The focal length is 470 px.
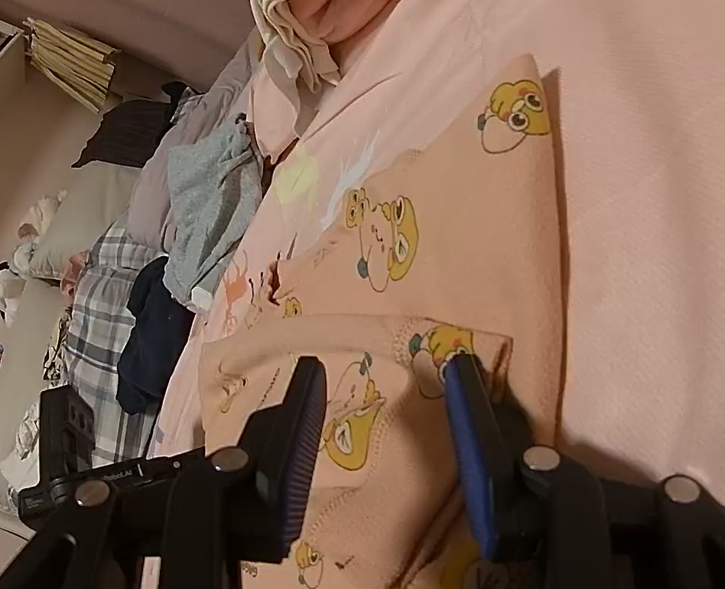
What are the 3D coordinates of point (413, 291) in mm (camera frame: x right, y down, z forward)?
(17, -1, 156)

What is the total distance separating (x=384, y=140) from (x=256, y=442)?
201 millimetres

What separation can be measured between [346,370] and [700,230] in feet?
0.441

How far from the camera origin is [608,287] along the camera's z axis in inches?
3.44

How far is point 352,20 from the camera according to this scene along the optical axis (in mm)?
336

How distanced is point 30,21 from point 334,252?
5.617ft

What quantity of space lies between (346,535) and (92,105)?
6.249 ft

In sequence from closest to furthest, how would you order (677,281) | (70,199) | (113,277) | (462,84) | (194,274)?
1. (677,281)
2. (462,84)
3. (194,274)
4. (113,277)
5. (70,199)

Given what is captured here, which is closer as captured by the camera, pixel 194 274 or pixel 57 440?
pixel 57 440

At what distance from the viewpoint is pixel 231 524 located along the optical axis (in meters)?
0.071

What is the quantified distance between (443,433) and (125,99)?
188.2 cm

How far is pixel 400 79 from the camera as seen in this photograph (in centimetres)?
25.3

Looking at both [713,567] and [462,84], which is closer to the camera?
[713,567]

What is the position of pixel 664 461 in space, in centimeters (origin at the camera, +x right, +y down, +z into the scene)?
(5.2, 3.0, 6.5)

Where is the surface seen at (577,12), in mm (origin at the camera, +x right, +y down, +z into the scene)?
(70, -92, 122)

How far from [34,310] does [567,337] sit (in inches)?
57.97

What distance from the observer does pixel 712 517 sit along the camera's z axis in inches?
2.12

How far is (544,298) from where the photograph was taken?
0.336 feet

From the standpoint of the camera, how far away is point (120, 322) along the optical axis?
91.3 cm

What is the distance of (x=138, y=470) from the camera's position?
301 mm

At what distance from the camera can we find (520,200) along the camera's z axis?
119 millimetres

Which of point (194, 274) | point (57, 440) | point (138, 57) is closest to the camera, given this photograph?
point (57, 440)
